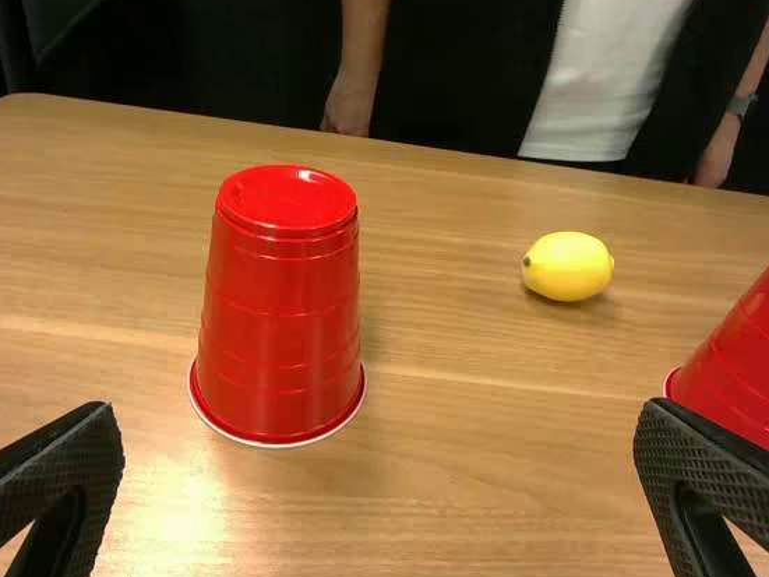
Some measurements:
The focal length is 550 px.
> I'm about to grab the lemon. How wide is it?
0.061m
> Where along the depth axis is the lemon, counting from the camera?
0.369m
